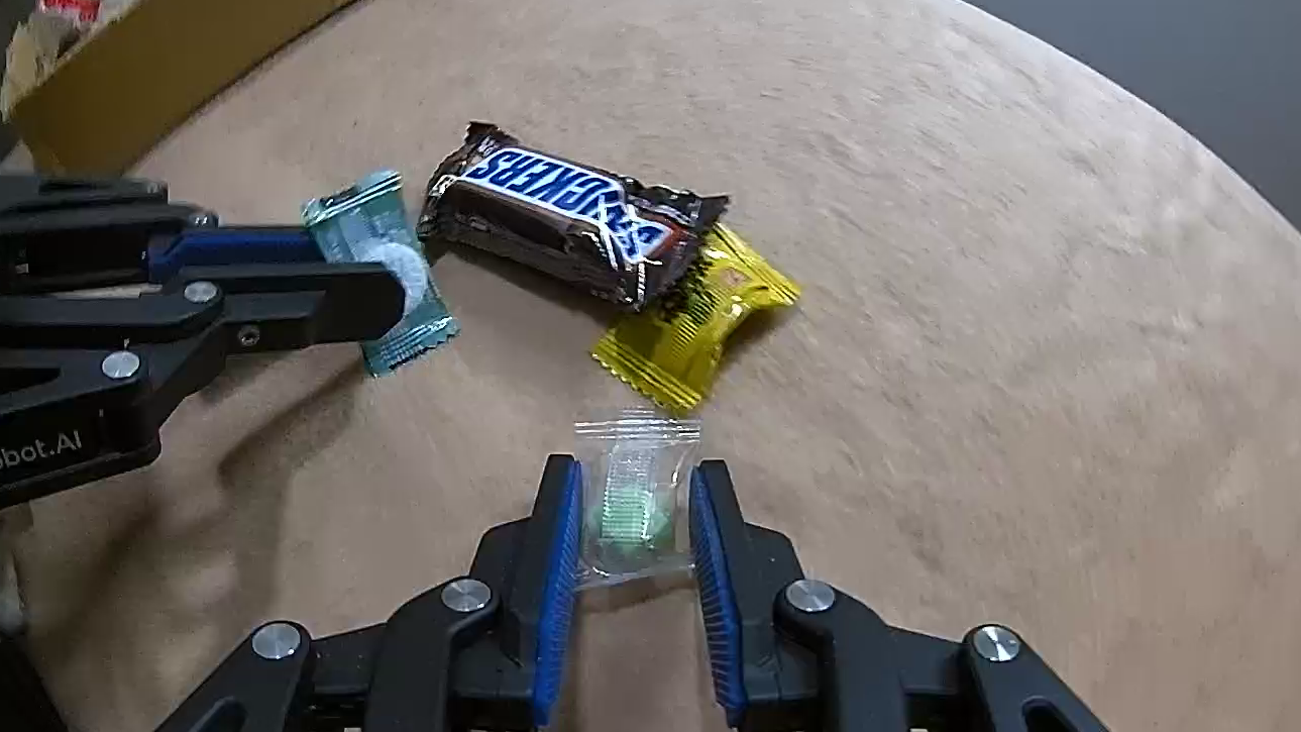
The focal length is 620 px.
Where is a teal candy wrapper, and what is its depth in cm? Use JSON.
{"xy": [391, 227], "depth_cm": 14.2}
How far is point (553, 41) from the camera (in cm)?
20.8
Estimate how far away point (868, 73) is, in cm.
19.2
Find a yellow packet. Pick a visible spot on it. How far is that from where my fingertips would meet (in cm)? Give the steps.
Where the fingertips would meet: at (633, 492), depth ≈ 12.9 cm
Yellow packet: at (691, 319), depth ≈ 13.7 cm
Forward = object depth − fingertip depth = 13.7 − 12.9 = 0.8 cm
Right of the fingertips ≈ 1.3 cm
Down from the fingertips ≈ -3.7 cm
Distance = √(forward² + right² + down²) = √(0.8² + 1.3² + (-3.7)²) = 4.0 cm
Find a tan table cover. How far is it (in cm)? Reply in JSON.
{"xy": [977, 289], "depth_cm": 14.9}
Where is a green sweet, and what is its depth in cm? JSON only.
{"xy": [636, 506], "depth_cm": 11.6}
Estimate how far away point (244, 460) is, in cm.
13.5
